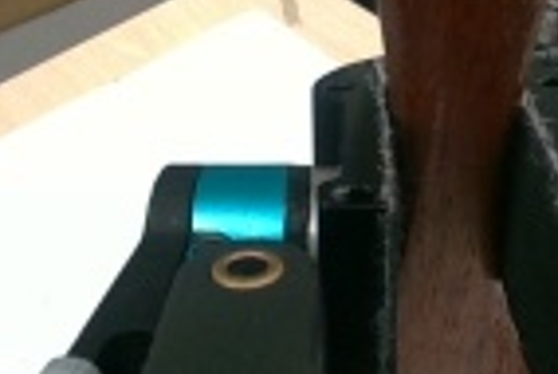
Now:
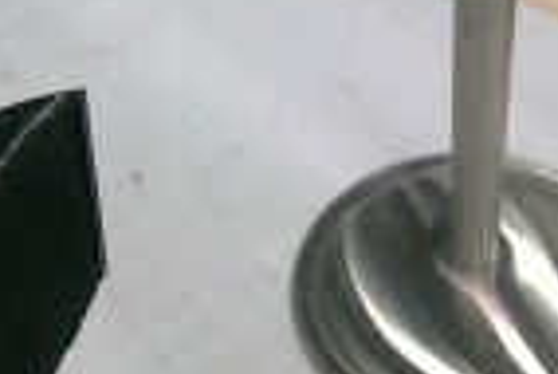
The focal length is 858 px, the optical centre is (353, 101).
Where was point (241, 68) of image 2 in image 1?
hidden
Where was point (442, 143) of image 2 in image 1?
out of view
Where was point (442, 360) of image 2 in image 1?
out of view
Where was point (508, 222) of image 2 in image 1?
out of view
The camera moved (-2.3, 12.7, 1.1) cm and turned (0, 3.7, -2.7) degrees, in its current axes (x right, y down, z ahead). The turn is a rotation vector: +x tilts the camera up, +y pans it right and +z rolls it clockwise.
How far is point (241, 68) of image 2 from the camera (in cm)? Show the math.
Match in image 1: hidden, so can't triangulate
Depth ~ 47.6 cm
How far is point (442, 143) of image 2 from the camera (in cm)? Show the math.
Match in image 1: out of view, so can't triangulate
Depth ~ 41.6 cm
